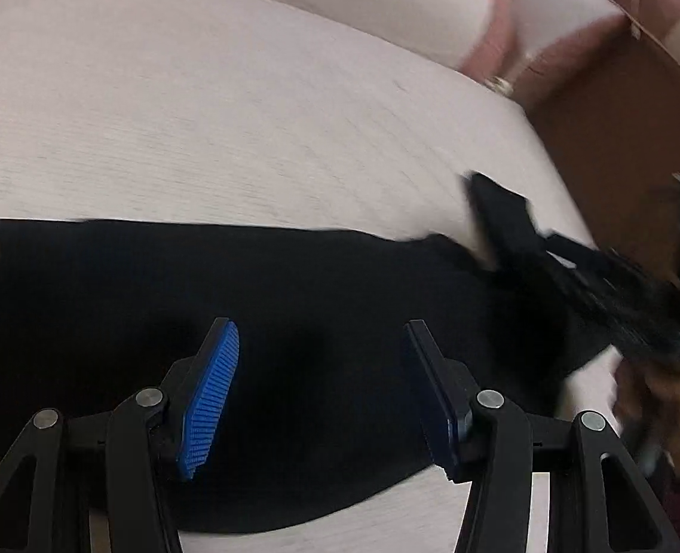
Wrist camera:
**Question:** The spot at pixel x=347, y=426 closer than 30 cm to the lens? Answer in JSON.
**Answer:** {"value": true}

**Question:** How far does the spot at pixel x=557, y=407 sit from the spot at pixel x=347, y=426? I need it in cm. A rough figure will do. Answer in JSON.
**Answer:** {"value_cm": 21}

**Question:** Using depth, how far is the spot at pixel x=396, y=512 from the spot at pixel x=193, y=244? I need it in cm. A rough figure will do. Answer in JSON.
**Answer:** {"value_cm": 17}

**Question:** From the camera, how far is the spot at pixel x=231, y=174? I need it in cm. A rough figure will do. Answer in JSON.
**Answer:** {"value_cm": 21}

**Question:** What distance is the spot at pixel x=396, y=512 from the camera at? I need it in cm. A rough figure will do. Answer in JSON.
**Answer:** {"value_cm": 16}

